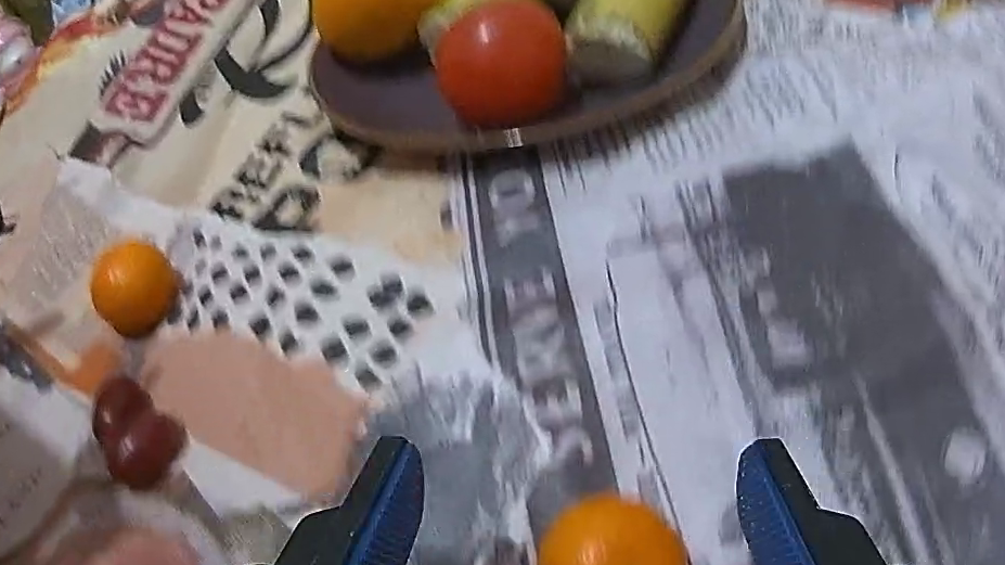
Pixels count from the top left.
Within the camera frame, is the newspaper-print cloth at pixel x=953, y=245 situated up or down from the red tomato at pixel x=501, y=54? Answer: Down.
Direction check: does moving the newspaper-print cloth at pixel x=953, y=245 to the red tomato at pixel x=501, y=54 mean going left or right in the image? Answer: Left.
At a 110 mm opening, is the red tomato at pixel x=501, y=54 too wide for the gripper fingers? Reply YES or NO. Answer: NO.
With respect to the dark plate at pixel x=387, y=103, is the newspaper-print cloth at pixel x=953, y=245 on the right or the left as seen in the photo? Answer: Right.
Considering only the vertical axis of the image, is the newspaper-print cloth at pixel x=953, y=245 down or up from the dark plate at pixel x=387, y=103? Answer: Down.
